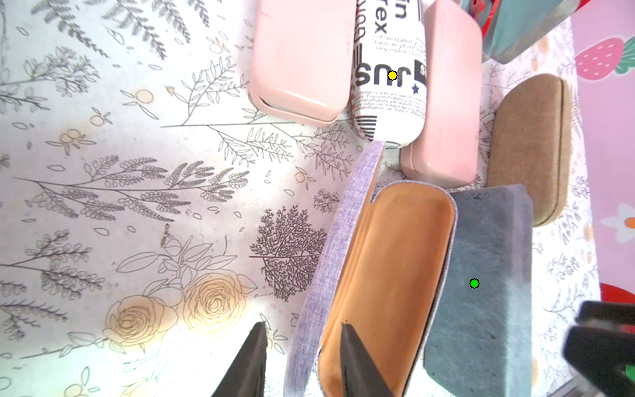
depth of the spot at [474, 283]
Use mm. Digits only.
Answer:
174
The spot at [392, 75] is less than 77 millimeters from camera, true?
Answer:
No
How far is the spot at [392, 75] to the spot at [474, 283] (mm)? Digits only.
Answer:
163
